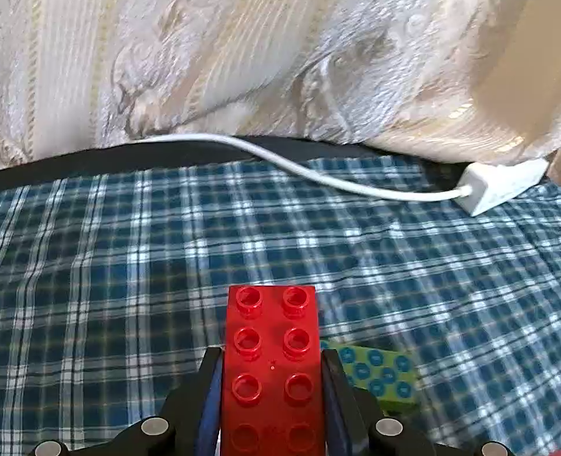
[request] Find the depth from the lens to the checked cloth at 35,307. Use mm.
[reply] 178 millimetres
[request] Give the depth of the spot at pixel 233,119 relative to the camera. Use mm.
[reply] 315 millimetres
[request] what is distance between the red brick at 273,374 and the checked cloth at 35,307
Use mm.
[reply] 164 millimetres
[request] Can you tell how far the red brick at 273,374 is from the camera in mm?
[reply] 104 millimetres
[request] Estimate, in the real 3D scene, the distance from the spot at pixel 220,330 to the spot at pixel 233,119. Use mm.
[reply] 199 millimetres
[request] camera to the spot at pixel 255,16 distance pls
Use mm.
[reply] 228 millimetres
